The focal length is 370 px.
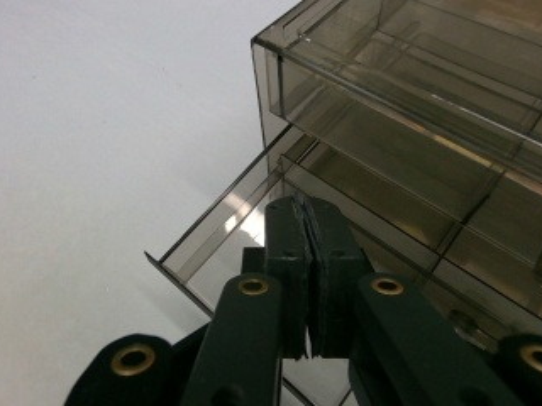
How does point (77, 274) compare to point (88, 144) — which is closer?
point (77, 274)

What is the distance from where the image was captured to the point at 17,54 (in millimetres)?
288

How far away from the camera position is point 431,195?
11.3 centimetres

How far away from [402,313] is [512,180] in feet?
0.170

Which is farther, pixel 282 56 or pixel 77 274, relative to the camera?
pixel 77 274

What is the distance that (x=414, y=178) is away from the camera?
114mm

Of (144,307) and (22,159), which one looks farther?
(22,159)

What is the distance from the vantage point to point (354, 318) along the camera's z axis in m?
0.073

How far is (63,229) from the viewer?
0.676 ft

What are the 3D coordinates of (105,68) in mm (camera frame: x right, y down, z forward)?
(-124, -101, 273)

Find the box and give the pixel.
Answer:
(453,110)

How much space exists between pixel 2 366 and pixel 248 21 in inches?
10.83

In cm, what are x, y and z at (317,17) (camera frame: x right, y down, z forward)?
(1.5, -6.2, 12.2)

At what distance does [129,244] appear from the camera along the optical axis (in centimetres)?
19.9

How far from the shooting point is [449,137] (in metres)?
0.093

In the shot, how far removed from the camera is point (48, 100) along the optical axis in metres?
0.259

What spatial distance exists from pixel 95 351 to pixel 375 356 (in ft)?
0.501

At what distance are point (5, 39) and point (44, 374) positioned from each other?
277mm
